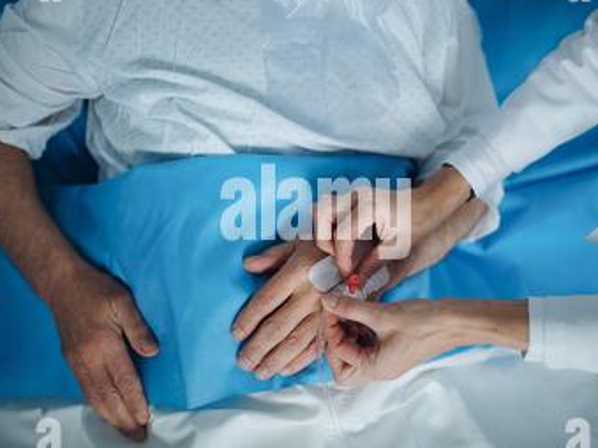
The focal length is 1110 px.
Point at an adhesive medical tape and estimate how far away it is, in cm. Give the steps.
Position in the image: (334, 277)
Edge pixels: (309, 274), (387, 283)
Size in the image = √((387 - 309)² + (283 - 274)²) = 79 px
Actual size ≈ 8.0 cm
Distance from the camera = focal length × actual size / size in the image = 1110 × 8.0 / 79 = 112.4 cm
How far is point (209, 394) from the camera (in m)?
1.124
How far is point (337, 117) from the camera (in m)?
1.177
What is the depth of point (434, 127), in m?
1.220
